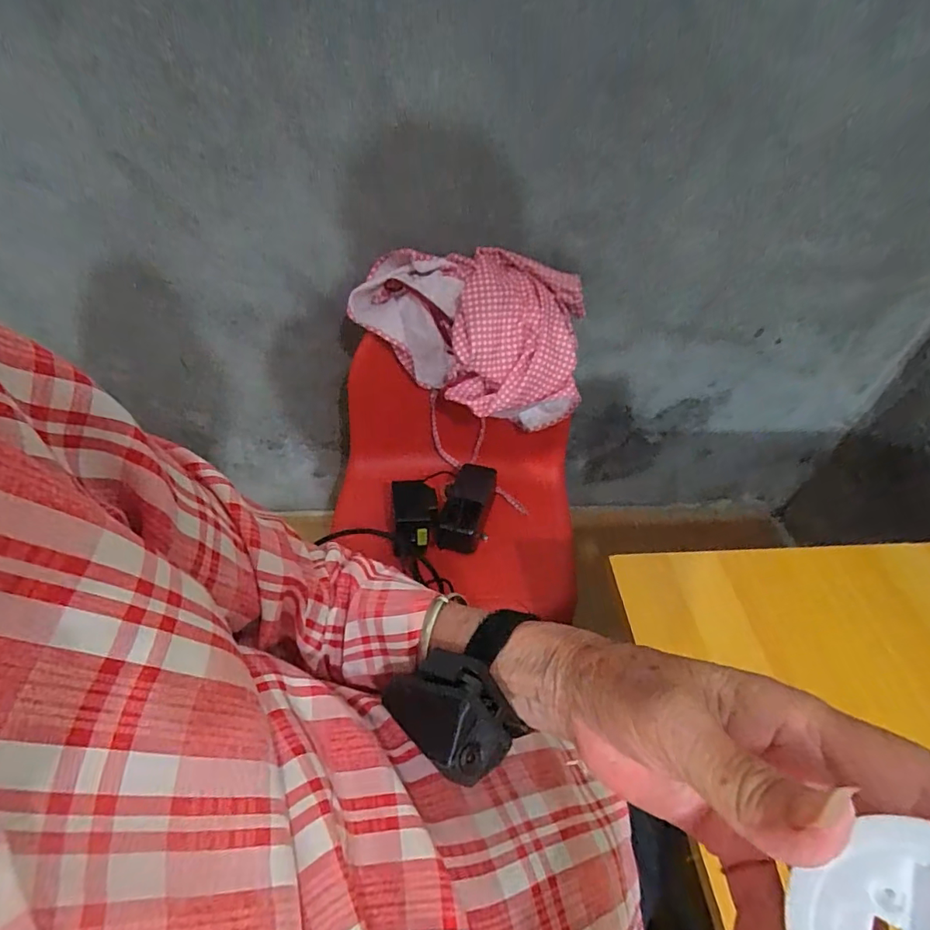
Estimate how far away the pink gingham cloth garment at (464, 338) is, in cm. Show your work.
Endpoints: (346, 314), (584, 314)
True size ≈ 31.7 cm
Size in the image = 584 - 346 = 238 px
Focal length ≈ 500 px
Depth = focal length * true size / size in the image = 500 * 31.7 / 238 = 66.6 cm
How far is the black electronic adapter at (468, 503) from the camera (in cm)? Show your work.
Endpoints: (478, 465), (452, 551)
True size ≈ 12.8 cm
Size in the image = sqrt((478 - 452)^2 + (551 - 465)^2) = 90 px
Depth = focal length * true size / size in the image = 500 * 12.8 / 90 = 71.1 cm
